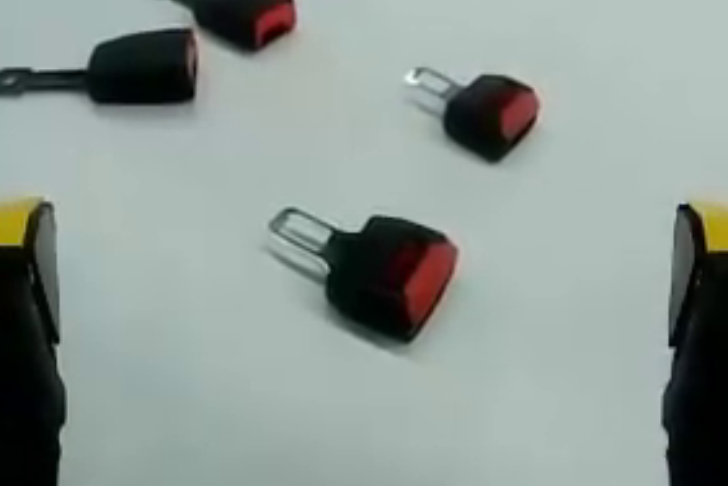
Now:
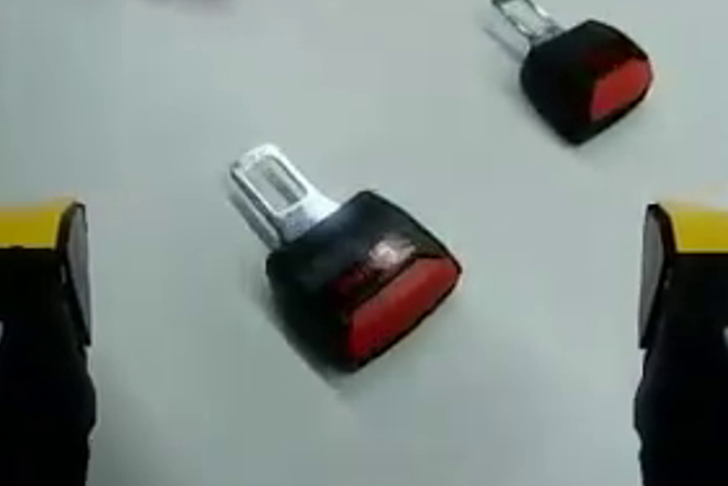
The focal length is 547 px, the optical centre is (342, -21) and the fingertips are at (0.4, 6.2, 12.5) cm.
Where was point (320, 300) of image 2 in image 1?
[377, 287]
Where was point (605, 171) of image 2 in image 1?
[523, 173]
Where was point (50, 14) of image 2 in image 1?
[42, 147]
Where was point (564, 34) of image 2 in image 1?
[465, 89]
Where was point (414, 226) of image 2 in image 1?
[420, 227]
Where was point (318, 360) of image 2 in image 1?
[383, 337]
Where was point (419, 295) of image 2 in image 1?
[438, 274]
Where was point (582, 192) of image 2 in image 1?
[512, 190]
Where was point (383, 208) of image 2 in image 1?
[392, 222]
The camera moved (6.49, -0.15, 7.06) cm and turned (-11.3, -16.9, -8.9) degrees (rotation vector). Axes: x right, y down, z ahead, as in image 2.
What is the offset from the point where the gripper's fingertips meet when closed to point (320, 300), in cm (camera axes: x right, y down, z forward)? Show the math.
Same point in image 1: (377, 287)
Lens distortion: large, but it mostly cancels out here
Without the rotation = (377, 287) rotated by (11.3, 16.9, 8.9) degrees = (496, 182)
Shift in x = 496 − 320 = 176 px
Pixels from centre = 496 − 342 = 154 px
Depth = (focal length × move right − pixels from centre × move ahead) / shift = (547 × 6.49 − 154 × 7.06) / 176 = (3550.03 − 1087.24) / 176 = 2462.79 / 176 = 14.0 cm
Right of the camera ≈ -0.7 cm
Down from the camera ≈ 9.4 cm
Offset = (right, down, depth) − fingertips = (-0.7, 9.4, 14.0) − (0.4, 6.2, 12.5) = (-1.1, 3.2, 1.5) cm
Would closing now pinch that exact spot? no
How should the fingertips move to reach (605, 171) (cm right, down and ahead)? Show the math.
Same point in image 1: (523, 173)
Lens distortion: too large to triangulate
Estimated depth ≈ 20.0 cm
Right of the camera ≈ 11.0 cm
Down from the camera ≈ 8.1 cm
Offset = (right, down, depth) − fingertips = (11.0, 8.1, 20.0) − (0.4, 6.2, 12.5) = (10.6, 1.9, 7.5) cm
Would closing now pinch that exact spot? no
